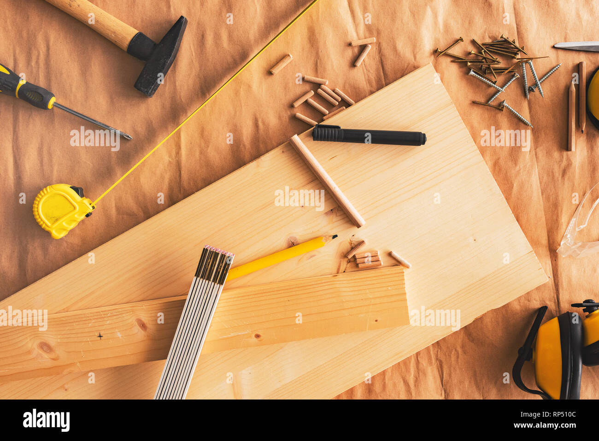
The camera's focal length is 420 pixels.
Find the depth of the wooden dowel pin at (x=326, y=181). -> It's 0.491m away.
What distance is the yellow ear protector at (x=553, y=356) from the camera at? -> Close to 0.498m.
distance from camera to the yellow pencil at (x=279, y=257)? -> Roughly 0.488m.
